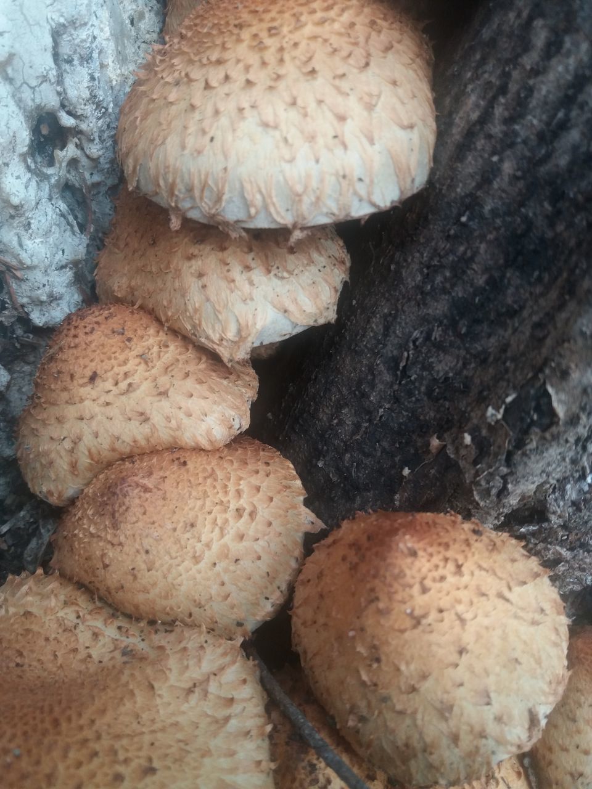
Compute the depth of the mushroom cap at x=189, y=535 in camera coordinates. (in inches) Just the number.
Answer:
9
